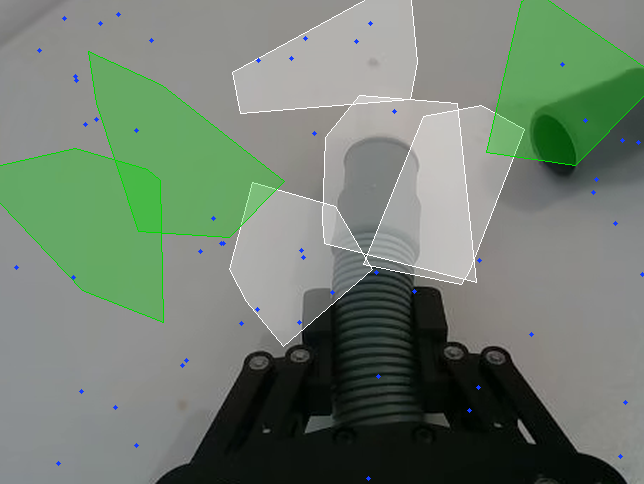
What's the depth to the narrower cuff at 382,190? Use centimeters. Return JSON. {"estimate_cm": 15.7}
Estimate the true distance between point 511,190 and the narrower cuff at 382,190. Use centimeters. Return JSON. {"estimate_cm": 4.5}
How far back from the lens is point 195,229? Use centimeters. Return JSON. {"estimate_cm": 16.1}
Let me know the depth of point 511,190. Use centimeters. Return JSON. {"estimate_cm": 17.2}
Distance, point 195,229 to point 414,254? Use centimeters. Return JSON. {"estimate_cm": 6.3}
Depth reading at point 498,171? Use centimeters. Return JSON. {"estimate_cm": 17.7}
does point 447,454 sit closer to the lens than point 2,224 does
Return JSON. {"estimate": true}
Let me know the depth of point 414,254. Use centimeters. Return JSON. {"estimate_cm": 15.6}
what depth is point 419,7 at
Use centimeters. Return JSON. {"estimate_cm": 23.0}
